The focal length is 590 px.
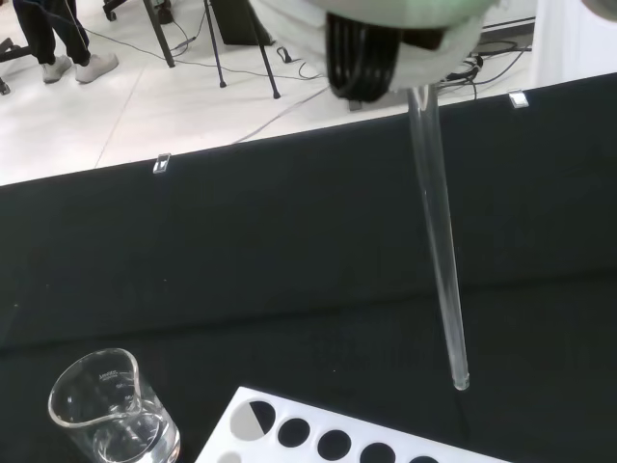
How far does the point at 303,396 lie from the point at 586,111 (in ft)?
1.680

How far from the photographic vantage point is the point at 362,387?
50.0cm

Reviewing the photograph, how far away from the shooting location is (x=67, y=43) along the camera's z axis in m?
3.125

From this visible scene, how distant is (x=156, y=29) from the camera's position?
9.839ft

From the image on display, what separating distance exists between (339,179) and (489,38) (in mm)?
2296

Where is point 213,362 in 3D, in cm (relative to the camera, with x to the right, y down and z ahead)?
(-9.2, 12.2, 55.4)

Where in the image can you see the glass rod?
(440, 240)

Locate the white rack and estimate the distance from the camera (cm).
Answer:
(329, 439), 38.3 cm

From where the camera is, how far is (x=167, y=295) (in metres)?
0.638

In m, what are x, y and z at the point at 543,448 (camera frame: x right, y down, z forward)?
(0.168, 0.157, 0.431)

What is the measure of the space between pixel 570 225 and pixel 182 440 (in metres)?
0.421

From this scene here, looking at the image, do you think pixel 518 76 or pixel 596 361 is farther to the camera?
pixel 518 76

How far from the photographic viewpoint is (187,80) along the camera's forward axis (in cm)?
293.0

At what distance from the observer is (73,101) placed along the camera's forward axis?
9.952 feet

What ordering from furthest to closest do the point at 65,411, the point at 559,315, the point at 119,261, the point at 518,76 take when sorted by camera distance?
the point at 518,76
the point at 119,261
the point at 559,315
the point at 65,411

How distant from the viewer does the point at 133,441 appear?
0.456 meters

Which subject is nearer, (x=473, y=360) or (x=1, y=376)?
(x=473, y=360)

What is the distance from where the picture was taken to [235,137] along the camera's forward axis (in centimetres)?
240.8

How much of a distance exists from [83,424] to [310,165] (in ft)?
1.494
